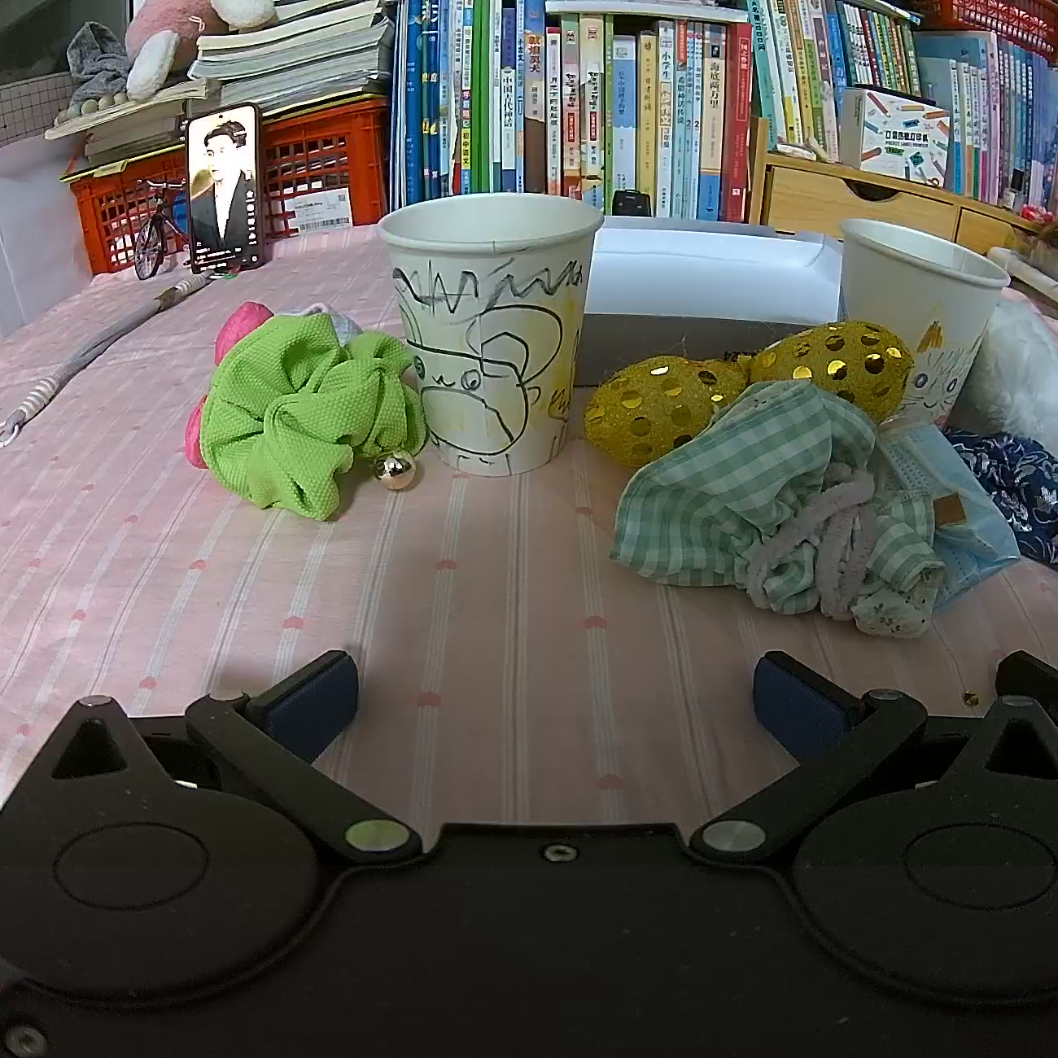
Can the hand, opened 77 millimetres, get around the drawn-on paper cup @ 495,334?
Yes.

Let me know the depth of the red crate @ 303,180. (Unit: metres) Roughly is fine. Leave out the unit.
0.49

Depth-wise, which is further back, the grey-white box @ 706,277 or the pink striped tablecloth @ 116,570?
grey-white box

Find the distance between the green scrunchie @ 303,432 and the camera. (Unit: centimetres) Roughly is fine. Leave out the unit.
18

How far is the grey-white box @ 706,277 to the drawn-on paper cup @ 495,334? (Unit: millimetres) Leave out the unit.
279

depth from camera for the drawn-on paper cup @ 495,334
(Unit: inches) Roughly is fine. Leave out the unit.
7

